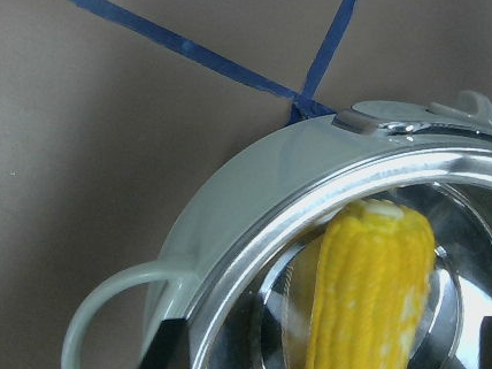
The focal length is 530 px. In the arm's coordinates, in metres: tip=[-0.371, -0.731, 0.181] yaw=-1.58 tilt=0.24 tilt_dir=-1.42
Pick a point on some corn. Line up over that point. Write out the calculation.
Corn: pixel (376, 251)
Spot straight below the gripper: (243, 215)
Gap right in the image ≈ 0.046 m
Gap up in the image ≈ 0.001 m
Image right, in the arm's axes = (cos(yaw), sin(yaw)) = (cos(-1.58), sin(-1.58)) = (-0.009, -1.000)
Image up, in the arm's axes = (-sin(yaw), cos(yaw)) = (1.000, -0.009)
Move = gap right * image right + gap up * image up = 0.046 * (-0.009, -1.000) + 0.001 * (1.000, -0.009) = (0.001, -0.046) m
New position = tip + move = (-0.371, -0.731) + (0.001, -0.046) = (-0.370, -0.777) m
Distance to move = sqrt(0.001^2 + (-0.046)^2) = 0.046 m
Already lined up (within 0.02 m)? 0.046 >= 0.02, so no
